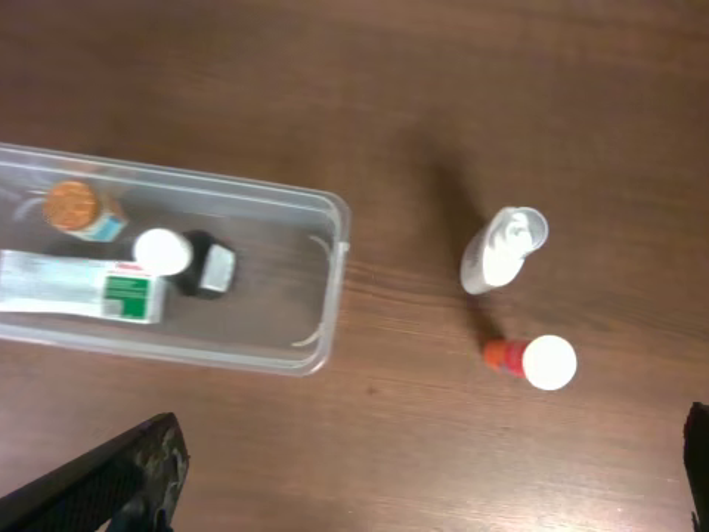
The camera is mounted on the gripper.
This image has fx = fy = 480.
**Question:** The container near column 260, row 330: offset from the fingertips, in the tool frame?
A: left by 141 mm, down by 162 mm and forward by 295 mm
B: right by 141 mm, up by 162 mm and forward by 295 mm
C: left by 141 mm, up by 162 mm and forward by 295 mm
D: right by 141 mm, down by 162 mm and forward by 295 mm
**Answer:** A

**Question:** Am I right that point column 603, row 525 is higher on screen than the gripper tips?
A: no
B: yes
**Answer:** A

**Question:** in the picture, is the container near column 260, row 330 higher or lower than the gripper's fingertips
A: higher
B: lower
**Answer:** A

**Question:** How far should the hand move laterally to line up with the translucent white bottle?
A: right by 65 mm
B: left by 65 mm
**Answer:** A

